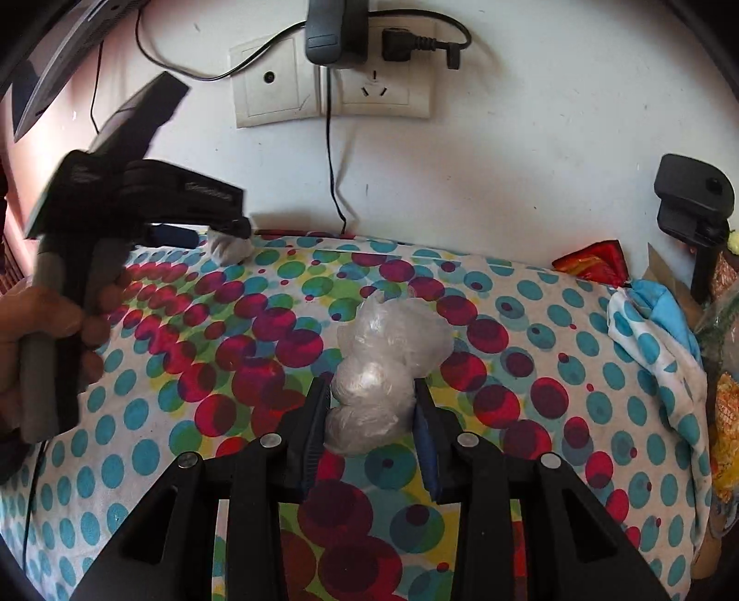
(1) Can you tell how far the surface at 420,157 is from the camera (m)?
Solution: ~0.201 metres
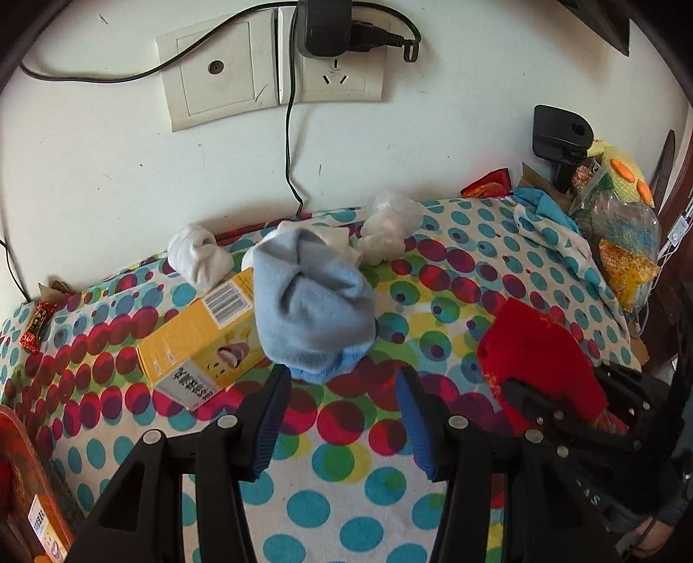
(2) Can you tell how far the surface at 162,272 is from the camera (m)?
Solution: ~0.209 metres
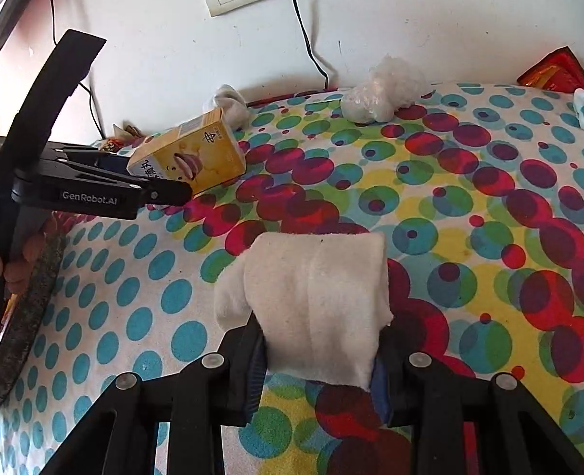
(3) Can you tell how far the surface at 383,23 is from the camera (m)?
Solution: ~0.211 metres
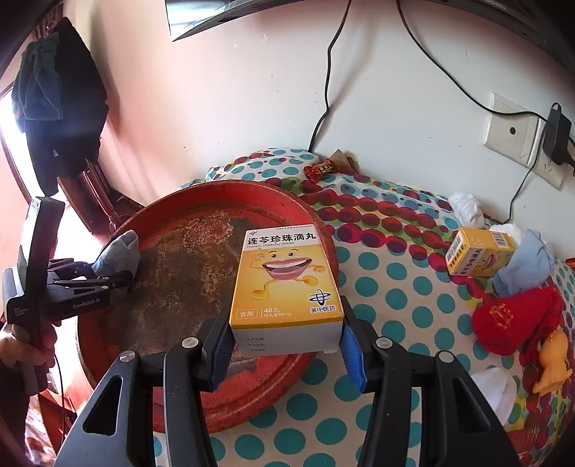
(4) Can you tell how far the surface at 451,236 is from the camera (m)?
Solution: ~0.241 metres
